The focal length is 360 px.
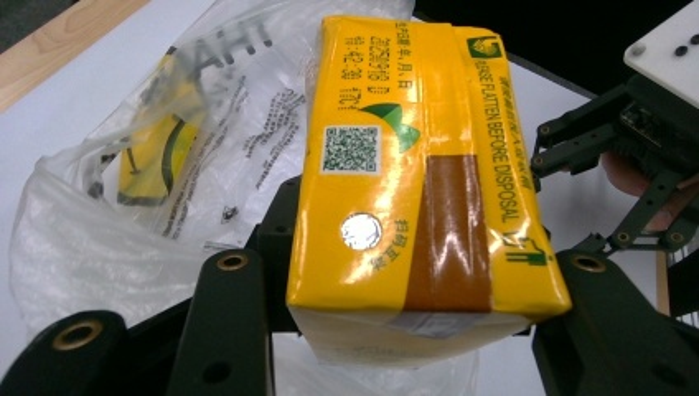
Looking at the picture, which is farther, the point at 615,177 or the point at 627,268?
the point at 627,268

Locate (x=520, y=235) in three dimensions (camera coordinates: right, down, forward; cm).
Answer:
(3.2, 0.7, 6.8)

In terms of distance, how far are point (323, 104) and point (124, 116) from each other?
0.210m

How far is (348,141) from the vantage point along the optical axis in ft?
0.244

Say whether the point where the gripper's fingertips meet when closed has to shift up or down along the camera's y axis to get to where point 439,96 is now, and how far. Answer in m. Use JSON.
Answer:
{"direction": "up", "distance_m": 0.025}

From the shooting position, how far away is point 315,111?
7.8 centimetres

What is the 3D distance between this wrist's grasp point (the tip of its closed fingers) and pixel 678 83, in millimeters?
157

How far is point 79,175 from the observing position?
175 mm

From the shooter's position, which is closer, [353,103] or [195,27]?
[353,103]

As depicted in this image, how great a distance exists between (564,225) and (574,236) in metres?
0.012

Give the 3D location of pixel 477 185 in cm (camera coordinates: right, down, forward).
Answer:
(2.6, -0.3, 7.2)

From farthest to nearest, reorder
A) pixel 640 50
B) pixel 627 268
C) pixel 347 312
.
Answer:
1. pixel 627 268
2. pixel 640 50
3. pixel 347 312

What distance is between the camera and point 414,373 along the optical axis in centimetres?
22.7

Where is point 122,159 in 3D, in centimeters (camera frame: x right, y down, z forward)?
(-13.8, -2.4, 21.7)

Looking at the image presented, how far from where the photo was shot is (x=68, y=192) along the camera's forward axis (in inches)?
6.64

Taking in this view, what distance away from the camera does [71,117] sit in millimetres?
253

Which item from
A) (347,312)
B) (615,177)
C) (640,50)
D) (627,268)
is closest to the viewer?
(347,312)

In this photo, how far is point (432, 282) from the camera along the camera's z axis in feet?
0.208

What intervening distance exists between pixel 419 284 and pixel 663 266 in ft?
1.274

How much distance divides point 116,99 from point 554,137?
314 millimetres

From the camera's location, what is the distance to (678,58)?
16.2 cm

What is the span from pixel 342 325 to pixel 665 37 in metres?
0.203

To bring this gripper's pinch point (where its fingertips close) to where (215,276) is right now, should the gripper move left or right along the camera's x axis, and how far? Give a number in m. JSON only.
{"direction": "left", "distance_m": 0.037}

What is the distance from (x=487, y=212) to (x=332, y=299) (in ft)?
0.112

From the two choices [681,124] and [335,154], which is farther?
[681,124]

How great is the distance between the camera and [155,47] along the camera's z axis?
29.6 centimetres

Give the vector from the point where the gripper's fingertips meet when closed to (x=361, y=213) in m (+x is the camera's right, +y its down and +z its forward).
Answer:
(-0.008, 0.001, -0.043)
